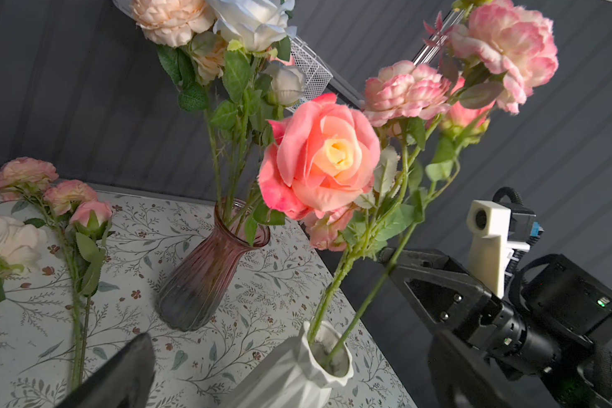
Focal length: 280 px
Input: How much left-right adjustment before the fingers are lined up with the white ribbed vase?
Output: Left 0.3 in.
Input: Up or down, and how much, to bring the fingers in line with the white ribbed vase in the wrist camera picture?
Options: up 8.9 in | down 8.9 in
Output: down 8.9 in
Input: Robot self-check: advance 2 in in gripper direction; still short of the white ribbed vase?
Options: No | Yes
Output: Yes
